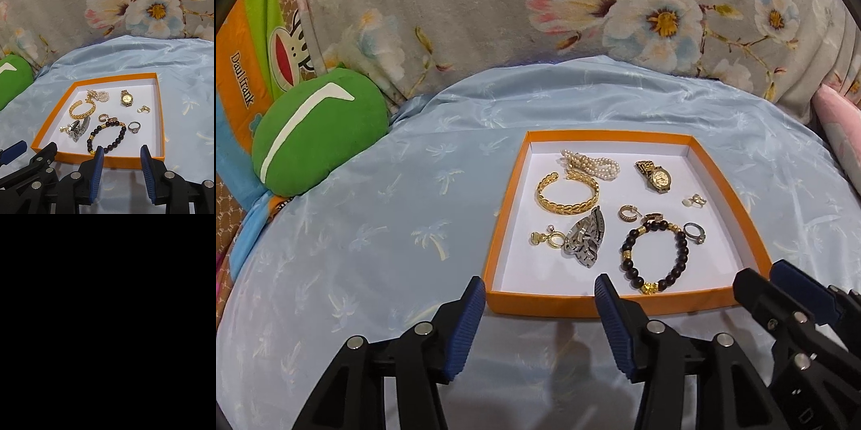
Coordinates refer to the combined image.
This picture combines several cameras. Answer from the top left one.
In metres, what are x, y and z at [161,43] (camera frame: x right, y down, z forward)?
(0.167, -0.206, 0.366)

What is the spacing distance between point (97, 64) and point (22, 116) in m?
0.296

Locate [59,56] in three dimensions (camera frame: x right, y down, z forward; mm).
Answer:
(-223, -233, 556)

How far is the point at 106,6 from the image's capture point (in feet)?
1.247

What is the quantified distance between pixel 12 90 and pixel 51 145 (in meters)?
0.513

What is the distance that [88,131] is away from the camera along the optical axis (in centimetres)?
23.2

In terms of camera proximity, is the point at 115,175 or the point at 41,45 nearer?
the point at 115,175

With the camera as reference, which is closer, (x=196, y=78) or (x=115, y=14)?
(x=196, y=78)

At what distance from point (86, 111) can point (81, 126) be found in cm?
5.2

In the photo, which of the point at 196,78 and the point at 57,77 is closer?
the point at 196,78

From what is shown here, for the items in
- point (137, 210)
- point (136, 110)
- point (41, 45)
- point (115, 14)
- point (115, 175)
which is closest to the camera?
point (137, 210)

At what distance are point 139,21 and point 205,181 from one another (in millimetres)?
507

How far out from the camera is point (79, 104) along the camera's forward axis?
0.997 feet

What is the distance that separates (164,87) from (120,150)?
0.180 m

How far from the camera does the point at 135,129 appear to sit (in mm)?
200

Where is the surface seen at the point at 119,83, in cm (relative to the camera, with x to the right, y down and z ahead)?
(2.9, -5.6, 31.2)

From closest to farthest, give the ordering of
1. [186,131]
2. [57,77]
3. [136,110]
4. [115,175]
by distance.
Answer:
[115,175] → [186,131] → [136,110] → [57,77]

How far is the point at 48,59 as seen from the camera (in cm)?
58.0

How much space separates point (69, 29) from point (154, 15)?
330mm

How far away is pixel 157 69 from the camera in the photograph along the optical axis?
343mm

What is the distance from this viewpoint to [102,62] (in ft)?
1.415

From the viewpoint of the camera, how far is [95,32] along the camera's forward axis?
46.9cm

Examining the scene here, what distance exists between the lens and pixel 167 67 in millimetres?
336
